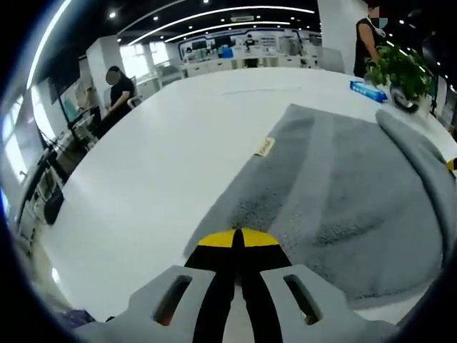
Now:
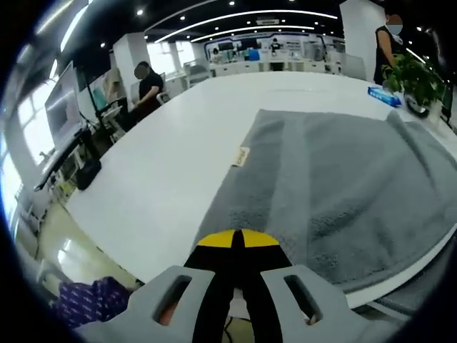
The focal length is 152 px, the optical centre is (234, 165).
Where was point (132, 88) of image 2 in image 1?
[105, 94]
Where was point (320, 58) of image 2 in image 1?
[296, 52]
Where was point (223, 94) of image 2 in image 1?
[186, 99]
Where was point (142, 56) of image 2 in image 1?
[115, 60]
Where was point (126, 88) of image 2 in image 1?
[99, 94]
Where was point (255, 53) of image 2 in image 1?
[228, 51]
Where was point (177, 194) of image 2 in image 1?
[123, 247]
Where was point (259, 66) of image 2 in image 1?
[232, 64]
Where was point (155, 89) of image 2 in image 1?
[126, 94]
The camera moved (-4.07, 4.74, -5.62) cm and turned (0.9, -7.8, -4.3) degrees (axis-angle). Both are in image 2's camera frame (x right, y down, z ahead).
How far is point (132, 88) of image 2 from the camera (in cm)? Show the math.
In image 1: (105, 94)
Lens distortion: too large to triangulate
Depth by eye ≈ 234.9 cm
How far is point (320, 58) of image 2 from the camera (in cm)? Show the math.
In image 1: (296, 52)
Lens distortion: too large to triangulate
Depth by eye ≈ 221.5 cm
